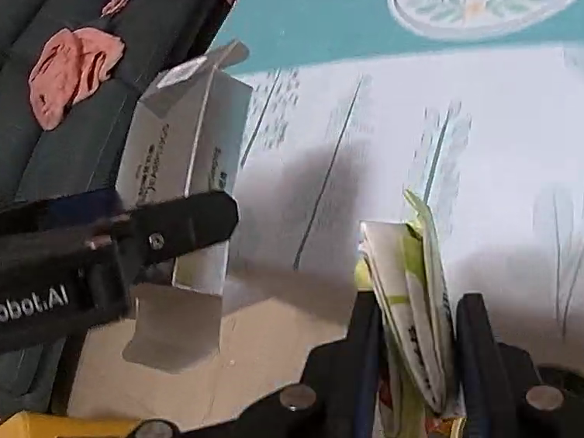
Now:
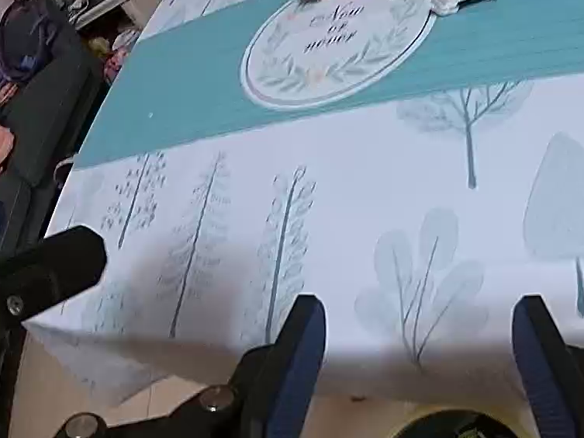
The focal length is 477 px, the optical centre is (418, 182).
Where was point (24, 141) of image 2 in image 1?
[134, 51]
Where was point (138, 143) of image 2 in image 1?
[268, 59]
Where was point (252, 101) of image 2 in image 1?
[401, 26]
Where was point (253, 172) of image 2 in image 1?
[400, 101]
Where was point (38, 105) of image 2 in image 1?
[150, 16]
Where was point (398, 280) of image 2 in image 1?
[556, 239]
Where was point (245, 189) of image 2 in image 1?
[391, 118]
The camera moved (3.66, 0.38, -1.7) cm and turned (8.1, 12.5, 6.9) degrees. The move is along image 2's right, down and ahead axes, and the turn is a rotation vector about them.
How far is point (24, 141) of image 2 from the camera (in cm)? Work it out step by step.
Match in image 1: (134, 51)
Lens distortion: too large to triangulate
Depth by eye ≈ 127.5 cm
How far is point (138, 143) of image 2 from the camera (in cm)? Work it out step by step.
Match in image 1: (268, 59)
Lens distortion: too large to triangulate
Depth by eye ≈ 43.8 cm
